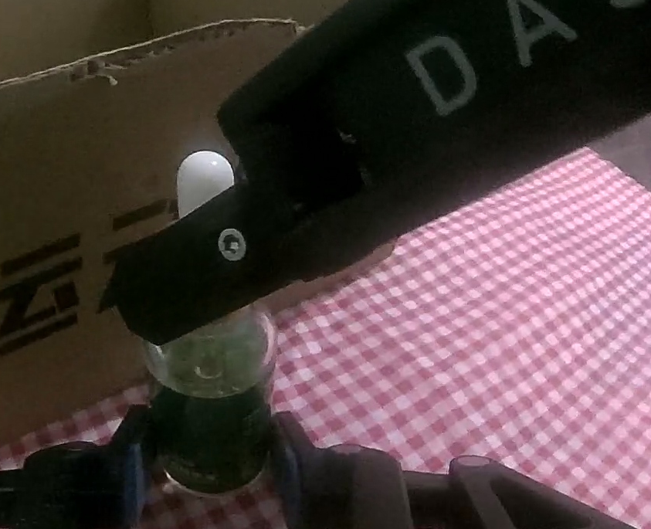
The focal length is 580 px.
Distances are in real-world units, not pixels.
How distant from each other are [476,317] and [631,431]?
0.248ft

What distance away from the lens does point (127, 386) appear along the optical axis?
0.558 ft

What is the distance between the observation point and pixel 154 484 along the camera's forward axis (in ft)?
0.487

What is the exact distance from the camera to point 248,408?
0.115 meters

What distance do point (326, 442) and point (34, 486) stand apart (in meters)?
0.102

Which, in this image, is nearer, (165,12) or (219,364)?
(219,364)

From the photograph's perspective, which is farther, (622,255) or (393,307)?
(622,255)

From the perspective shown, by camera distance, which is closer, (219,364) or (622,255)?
(219,364)

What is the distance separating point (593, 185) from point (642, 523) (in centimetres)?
21.0

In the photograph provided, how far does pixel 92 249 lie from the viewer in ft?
0.425

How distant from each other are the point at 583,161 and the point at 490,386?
207 mm

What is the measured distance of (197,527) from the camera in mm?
141

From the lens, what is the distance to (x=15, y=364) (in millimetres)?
132

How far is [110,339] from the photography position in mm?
152

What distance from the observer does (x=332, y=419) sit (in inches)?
6.93

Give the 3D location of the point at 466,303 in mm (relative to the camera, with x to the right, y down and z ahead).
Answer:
(56, 15, 225)

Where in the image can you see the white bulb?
[205,176]

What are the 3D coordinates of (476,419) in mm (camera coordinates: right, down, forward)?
(51, 50, 182)

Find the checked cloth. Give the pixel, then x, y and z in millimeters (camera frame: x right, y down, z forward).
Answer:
(522, 319), at (79, 21, 222)
